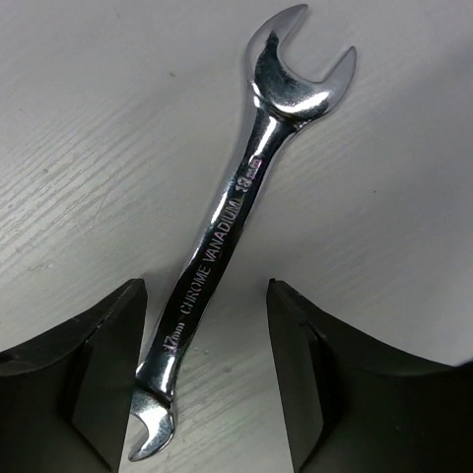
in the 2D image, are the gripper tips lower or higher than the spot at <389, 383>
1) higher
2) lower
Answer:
1
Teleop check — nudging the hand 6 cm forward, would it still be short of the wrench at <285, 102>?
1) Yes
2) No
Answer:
2
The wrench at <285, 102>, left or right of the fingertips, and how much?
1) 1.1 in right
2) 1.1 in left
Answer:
1
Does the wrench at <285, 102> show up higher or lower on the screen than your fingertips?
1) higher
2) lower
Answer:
1
